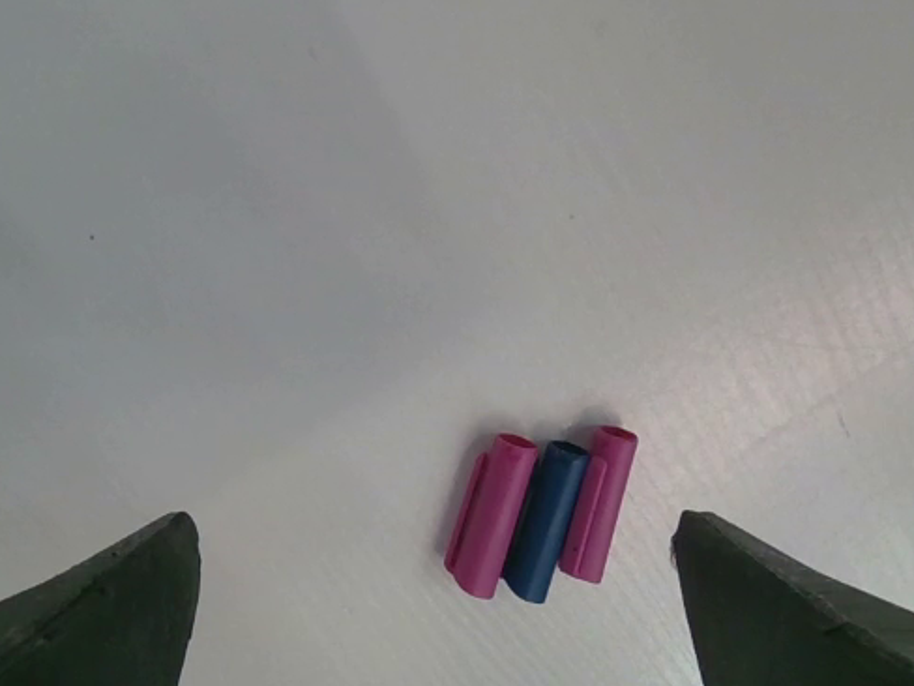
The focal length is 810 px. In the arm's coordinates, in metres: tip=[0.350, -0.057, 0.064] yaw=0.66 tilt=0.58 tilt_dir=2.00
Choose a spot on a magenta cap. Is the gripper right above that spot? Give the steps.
Magenta cap: at (501, 473)
Where the gripper would land: (410, 440)
Gap right in the image ≈ 0.021 m
Gap up in the image ≈ -0.007 m
Image right, in the arm's axes = (cos(yaw), sin(yaw)) = (cos(0.66), sin(0.66)) = (0.790, 0.613)
Image up, in the arm's axes = (-sin(yaw), cos(yaw)) = (-0.613, 0.790)
Move = gap right × image right + gap up × image up = 0.021 × (0.790, 0.613) + (-0.007) × (-0.613, 0.790) = (0.021, 0.007) m
Target = tip + move = (0.350, -0.057) + (0.021, 0.007) = (0.371, -0.050) m
Length of the move = √(0.021² + 0.007²) = 0.022 m
Lined up (within 0.02 m)? 0.022 ≥ 0.02, so no
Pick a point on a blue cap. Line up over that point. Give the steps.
Blue cap: at (562, 467)
Where the gripper would land: (410, 440)
Gap right in the image ≈ 0.037 m
Gap up in the image ≈ -0.006 m
Image right, in the arm's axes = (cos(yaw), sin(yaw)) = (cos(0.66), sin(0.66)) = (0.790, 0.613)
Image up, in the arm's axes = (-sin(yaw), cos(yaw)) = (-0.613, 0.790)
Move = gap right × image right + gap up × image up = 0.037 × (0.790, 0.613) + (-0.006) × (-0.613, 0.790) = (0.033, 0.018) m
Target = tip + move = (0.350, -0.057) + (0.033, 0.018) = (0.383, -0.039) m
Length of the move = √(0.033² + 0.018²) = 0.038 m
Lined up already (within 0.02 m)? 0.038 ≥ 0.02, so no
